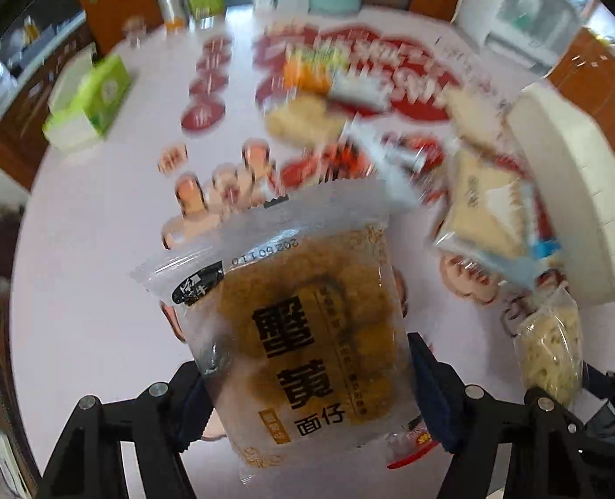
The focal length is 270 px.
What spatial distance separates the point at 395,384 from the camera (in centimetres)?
8.5

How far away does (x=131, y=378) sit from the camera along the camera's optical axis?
15.7cm

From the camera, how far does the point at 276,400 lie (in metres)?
0.08

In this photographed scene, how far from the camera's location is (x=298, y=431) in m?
0.08

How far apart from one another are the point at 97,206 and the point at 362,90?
0.30 metres

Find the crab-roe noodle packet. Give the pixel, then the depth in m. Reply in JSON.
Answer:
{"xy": [301, 324], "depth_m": 0.083}

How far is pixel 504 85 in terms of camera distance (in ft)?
1.00

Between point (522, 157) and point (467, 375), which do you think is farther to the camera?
point (522, 157)

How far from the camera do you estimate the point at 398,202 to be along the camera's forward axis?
0.650 ft

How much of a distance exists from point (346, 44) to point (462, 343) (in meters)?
0.40

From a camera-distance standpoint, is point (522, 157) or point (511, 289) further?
point (522, 157)

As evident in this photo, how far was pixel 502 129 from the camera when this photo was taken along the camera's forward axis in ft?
0.85

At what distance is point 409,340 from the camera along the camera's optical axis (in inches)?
3.74

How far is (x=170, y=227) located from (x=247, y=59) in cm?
24.8

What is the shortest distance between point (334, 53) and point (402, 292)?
1.029 ft

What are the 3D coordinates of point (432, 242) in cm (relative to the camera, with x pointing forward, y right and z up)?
(19.9, 9.8, 0.6)

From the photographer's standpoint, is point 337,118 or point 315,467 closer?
point 315,467

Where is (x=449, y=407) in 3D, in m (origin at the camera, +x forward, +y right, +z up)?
(0.062, 0.042, -0.046)
